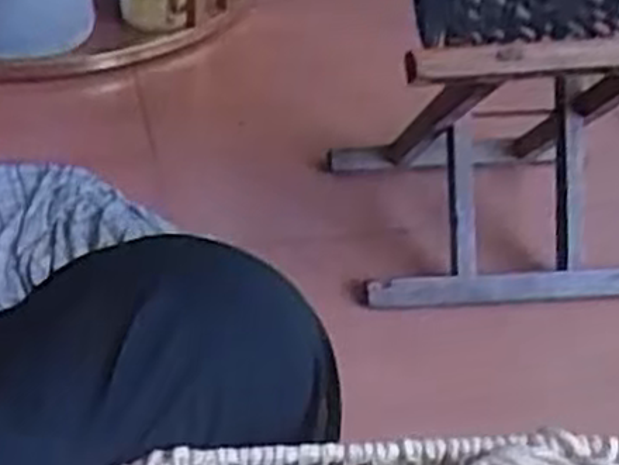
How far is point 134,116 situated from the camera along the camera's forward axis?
1.348 m

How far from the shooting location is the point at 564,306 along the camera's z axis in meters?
1.090

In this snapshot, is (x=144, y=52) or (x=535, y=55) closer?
(x=535, y=55)

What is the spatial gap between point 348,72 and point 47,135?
386mm

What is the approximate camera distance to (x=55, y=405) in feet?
1.199

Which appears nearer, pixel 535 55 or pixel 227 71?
pixel 535 55

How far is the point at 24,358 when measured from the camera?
1.266 feet

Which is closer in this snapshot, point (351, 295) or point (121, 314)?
point (121, 314)

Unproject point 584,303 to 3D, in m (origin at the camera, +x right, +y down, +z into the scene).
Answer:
(0.278, 0.073, 1.088)

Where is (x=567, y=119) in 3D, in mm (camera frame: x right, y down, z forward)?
(261, -114, 1097)

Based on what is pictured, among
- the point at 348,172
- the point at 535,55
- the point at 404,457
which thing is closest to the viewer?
the point at 404,457

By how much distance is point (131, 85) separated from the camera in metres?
1.365

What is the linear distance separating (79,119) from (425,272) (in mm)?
514

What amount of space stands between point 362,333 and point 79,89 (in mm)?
527

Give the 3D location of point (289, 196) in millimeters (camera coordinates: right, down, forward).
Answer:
(-25, -43, 1277)

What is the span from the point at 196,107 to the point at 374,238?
0.295m

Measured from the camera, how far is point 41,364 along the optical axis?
1.255 feet

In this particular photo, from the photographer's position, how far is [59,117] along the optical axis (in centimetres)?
133.4

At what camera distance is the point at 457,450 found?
0.392 m

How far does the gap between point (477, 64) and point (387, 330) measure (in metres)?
0.300

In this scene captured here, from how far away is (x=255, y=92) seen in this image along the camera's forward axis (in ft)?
4.274

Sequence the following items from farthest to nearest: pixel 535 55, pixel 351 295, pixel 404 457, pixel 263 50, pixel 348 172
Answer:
pixel 263 50
pixel 348 172
pixel 351 295
pixel 535 55
pixel 404 457
